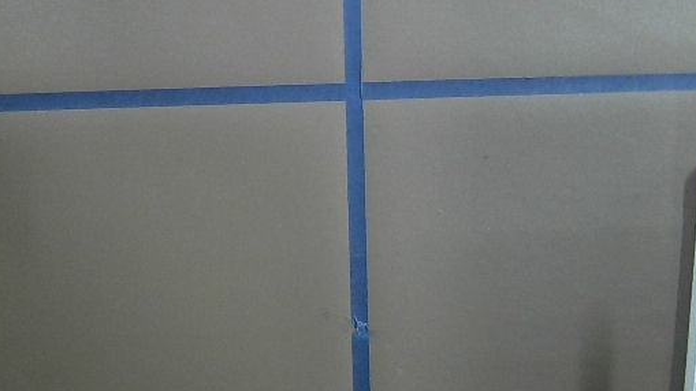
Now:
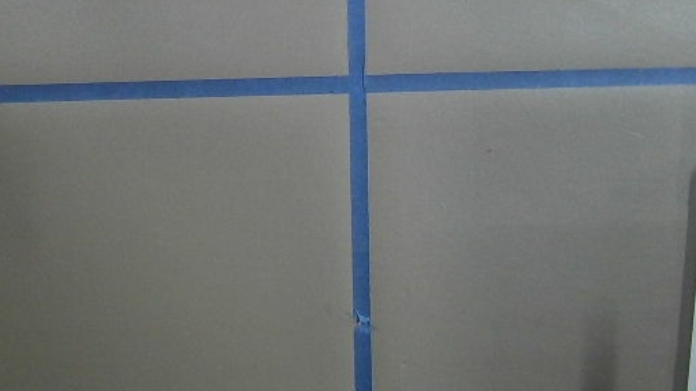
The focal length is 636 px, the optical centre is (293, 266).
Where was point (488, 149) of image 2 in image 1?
[484, 155]
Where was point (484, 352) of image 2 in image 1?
[482, 356]
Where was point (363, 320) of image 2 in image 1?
[360, 325]
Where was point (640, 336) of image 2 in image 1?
[636, 340]
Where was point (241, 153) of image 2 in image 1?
[239, 160]
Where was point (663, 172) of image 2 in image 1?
[658, 178]
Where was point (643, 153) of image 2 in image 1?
[638, 159]
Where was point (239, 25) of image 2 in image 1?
[237, 33]
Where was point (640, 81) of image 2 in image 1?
[634, 87]
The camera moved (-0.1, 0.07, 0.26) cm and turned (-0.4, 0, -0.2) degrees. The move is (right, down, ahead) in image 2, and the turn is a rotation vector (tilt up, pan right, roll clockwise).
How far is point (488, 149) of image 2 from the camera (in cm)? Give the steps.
Same point in image 1: (484, 155)
Lens distortion: small
With the camera's turn undone = (484, 155) rotated by (0.4, 0, 0.2) degrees = (485, 151)
Parallax in x = 485 − 488 = -3 px, too small to triangulate
Depth by eye ≈ 35.6 cm
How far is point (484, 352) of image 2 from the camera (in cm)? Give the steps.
Same point in image 1: (482, 356)
Lens distortion: small
With the camera's turn undone = (482, 356) rotated by (0.4, 0, 0.2) degrees = (482, 352)
Parallax in x = 482 − 484 = -2 px, too small to triangulate
Depth by eye ≈ 36.2 cm
